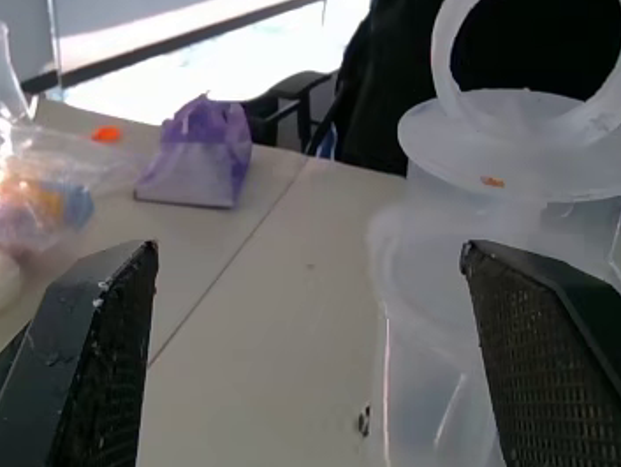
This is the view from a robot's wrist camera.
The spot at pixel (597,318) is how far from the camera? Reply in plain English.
That's 7.6 centimeters.
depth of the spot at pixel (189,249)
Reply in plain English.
It's about 57.3 centimeters away.
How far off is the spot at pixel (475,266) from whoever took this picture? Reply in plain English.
Roughly 10.4 centimeters from the viewpoint.
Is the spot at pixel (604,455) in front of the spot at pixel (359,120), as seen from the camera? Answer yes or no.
Yes.
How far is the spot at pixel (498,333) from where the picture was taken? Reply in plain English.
That's 9.7 centimeters.
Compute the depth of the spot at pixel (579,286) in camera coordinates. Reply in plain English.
The depth is 8.0 centimeters.
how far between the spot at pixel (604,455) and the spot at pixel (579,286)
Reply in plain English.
About 1.9 centimeters apart.
